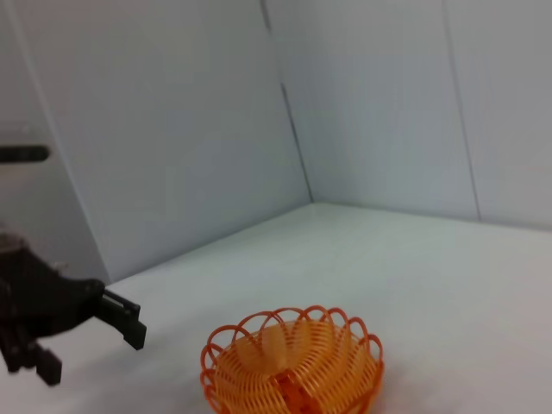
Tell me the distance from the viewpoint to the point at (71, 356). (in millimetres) 594
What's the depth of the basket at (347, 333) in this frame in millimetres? 404
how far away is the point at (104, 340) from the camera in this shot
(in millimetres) 611
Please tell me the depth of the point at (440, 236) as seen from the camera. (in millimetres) 627
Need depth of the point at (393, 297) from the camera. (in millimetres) 503
